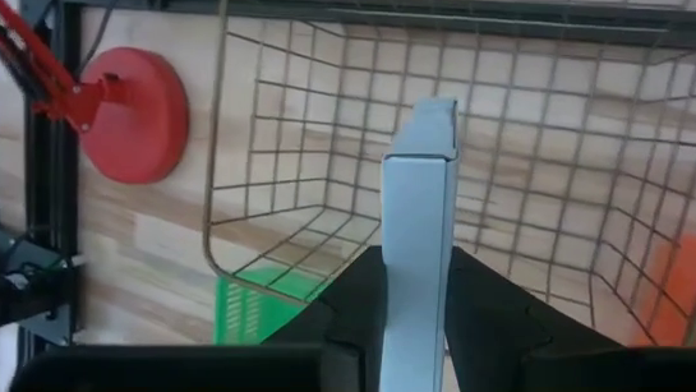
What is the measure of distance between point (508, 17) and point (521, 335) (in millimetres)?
284

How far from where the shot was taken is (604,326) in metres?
0.30

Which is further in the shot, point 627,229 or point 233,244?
point 233,244

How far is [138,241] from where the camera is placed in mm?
505

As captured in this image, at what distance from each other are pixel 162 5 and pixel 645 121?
0.45 metres

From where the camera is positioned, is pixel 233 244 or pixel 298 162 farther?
pixel 233 244

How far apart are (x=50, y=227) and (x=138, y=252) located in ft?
0.46

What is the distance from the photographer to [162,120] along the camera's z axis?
42.7 cm

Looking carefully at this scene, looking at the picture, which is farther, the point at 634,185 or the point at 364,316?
the point at 634,185

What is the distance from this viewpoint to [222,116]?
0.43m

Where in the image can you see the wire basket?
(282, 176)

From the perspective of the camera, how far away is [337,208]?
0.38 meters

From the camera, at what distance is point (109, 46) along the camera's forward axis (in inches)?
18.98

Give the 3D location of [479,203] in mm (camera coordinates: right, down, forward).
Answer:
(105, 6, 325)

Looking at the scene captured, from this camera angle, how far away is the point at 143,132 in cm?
43.7

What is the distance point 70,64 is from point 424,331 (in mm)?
561

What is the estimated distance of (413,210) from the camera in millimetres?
88

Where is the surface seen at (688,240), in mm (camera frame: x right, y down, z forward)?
(232, 31, 265)
